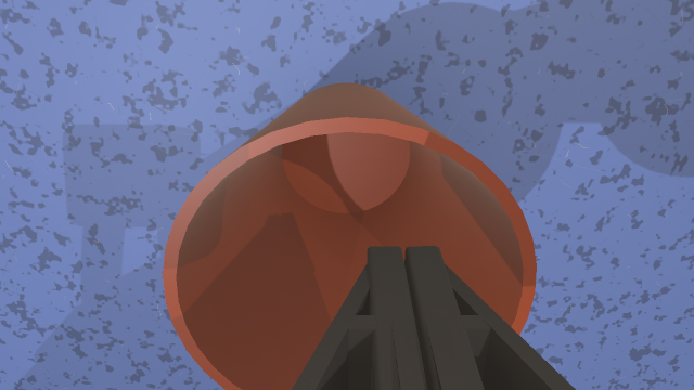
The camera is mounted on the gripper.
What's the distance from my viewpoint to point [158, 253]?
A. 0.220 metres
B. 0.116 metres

A.

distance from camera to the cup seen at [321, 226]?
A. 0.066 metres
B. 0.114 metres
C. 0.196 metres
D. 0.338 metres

C.

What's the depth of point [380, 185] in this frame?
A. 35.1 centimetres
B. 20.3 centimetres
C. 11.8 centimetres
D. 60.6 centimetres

B.

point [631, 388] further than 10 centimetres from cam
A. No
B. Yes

B.

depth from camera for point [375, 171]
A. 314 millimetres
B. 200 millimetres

B.

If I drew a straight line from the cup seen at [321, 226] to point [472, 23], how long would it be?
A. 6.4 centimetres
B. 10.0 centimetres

B.

